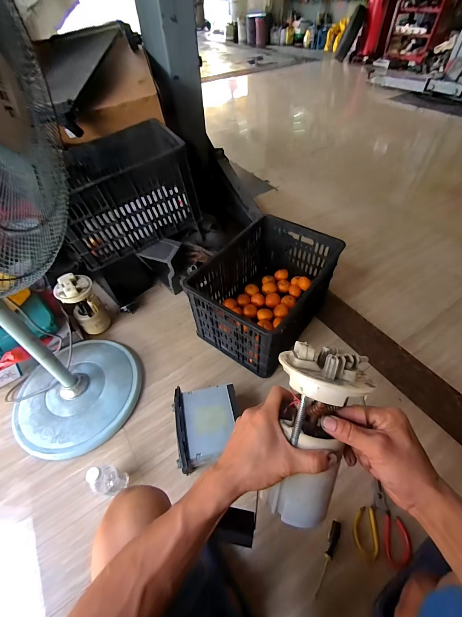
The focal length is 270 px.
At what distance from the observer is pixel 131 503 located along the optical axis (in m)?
0.354

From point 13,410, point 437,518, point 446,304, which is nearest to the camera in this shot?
point 437,518

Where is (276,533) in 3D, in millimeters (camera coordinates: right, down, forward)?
(112, 548, 655)

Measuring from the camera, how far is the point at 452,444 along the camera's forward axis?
75.7 cm

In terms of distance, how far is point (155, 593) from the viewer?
0.875 ft

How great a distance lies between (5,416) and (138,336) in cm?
47.3

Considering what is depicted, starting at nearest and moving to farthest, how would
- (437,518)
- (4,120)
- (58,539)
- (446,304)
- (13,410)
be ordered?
(437,518) → (4,120) → (58,539) → (13,410) → (446,304)

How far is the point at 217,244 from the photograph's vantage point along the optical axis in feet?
3.577

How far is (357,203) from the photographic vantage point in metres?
2.010

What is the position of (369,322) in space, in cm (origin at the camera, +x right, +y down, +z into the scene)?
(53.1, 5.2, 103.1)

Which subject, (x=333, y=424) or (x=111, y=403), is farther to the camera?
(x=111, y=403)

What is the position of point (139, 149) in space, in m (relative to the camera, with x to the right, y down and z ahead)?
(-0.353, -0.612, 1.039)

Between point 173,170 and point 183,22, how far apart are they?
31.24 inches

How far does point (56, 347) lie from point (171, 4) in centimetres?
137.5

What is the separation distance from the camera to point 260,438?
0.326 meters

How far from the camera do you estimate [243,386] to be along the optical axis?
88.4 centimetres

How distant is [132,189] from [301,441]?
2.769 ft

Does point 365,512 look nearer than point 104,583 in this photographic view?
No

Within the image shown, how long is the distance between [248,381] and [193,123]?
1.315 m

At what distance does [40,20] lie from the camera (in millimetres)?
1274

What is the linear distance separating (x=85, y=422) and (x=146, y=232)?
65.1 centimetres

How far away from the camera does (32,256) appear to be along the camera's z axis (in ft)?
1.662

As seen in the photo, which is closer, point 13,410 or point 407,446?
point 407,446
